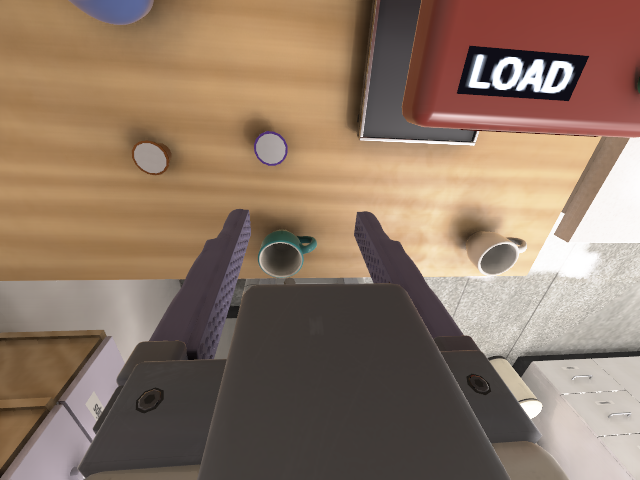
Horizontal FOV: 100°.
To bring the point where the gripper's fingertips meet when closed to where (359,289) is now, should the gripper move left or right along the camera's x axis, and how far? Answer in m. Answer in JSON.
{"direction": "right", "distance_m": 0.017}

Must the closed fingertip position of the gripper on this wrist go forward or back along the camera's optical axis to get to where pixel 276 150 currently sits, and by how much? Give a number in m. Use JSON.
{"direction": "forward", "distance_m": 0.154}

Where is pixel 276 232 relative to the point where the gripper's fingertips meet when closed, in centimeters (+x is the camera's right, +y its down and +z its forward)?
(-5.0, 0.0, 20.5)

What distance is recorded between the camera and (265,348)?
0.038 m

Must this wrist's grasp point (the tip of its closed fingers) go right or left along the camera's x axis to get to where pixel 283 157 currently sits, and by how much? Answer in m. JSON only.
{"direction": "left", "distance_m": 0.034}

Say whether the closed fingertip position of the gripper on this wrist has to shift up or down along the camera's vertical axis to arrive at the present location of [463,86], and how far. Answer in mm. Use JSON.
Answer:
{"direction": "up", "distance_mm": 74}

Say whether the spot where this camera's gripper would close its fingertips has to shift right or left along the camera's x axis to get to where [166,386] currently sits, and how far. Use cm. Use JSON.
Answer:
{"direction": "left", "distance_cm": 2.1}

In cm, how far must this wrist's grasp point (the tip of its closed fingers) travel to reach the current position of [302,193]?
22.0

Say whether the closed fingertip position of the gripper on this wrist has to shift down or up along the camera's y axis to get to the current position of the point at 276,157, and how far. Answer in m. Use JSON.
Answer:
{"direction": "up", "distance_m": 0.089}

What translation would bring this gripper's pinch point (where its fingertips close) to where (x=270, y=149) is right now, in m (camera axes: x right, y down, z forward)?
(-0.049, -0.097, 0.152)

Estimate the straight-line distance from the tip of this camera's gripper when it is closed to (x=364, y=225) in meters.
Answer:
0.039

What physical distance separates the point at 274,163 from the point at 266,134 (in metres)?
0.034

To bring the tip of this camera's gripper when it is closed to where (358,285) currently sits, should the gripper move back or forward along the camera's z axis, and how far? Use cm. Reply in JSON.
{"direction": "back", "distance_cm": 11.7}

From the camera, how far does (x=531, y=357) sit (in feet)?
7.079

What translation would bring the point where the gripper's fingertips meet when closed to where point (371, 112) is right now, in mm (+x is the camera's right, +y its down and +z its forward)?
(71, -139, 148)

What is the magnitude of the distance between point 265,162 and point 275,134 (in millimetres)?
35

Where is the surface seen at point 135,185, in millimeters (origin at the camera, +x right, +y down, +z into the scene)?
(-243, -72, 355)

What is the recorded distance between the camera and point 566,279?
177.9 centimetres

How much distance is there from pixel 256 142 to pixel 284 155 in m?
0.035

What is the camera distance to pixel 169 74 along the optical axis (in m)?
0.299
